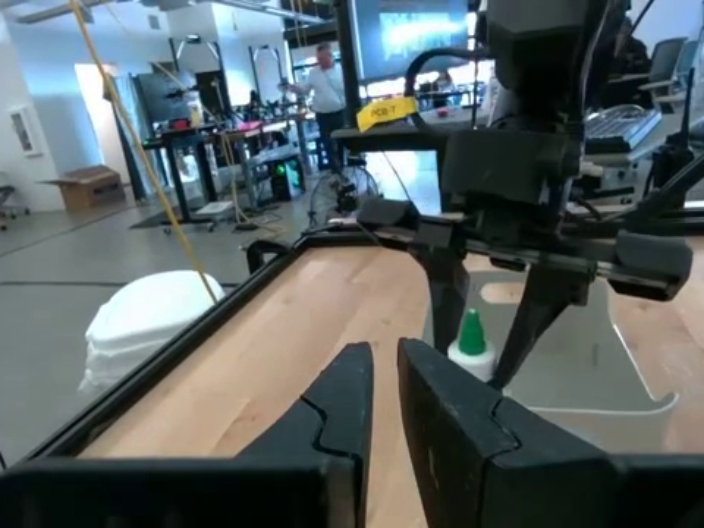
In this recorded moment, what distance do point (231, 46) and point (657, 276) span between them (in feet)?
17.685

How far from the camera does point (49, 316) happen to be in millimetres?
3008

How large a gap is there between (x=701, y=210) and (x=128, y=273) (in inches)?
141.91

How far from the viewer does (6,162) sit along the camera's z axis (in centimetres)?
549.0

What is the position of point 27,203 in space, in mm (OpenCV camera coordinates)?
(-3981, -746, 5656)

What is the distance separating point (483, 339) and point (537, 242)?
2.44 inches

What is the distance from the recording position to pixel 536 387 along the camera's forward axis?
39.3 centimetres

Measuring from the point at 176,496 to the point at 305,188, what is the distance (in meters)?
4.777

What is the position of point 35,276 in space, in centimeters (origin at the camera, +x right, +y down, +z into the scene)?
(-262.1, 10.3, 382.6)

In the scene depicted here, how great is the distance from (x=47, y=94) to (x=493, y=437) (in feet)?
21.766

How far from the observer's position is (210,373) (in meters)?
0.490

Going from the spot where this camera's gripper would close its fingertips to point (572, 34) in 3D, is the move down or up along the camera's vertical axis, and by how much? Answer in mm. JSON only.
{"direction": "up", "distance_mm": 122}

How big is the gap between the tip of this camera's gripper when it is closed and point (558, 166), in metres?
0.161

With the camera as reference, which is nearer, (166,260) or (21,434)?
(21,434)

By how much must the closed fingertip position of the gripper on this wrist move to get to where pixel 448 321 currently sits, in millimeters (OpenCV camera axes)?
(51, 14, 177)

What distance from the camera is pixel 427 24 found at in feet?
4.564

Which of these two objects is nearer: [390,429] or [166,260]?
[390,429]

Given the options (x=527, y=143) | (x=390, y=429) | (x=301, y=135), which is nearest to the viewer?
(x=527, y=143)

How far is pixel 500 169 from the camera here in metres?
0.230

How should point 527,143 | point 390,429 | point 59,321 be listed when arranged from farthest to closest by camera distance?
point 59,321 → point 390,429 → point 527,143

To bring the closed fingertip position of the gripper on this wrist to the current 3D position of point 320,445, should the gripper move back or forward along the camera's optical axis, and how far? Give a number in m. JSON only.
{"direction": "back", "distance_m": 0.049}

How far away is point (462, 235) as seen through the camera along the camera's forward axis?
0.935 feet

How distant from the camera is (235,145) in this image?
4402 mm

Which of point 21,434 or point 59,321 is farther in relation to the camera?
point 59,321

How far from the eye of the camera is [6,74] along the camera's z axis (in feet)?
16.878

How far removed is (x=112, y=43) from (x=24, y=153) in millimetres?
1863

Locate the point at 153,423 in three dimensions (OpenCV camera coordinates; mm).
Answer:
(-180, 144, 421)
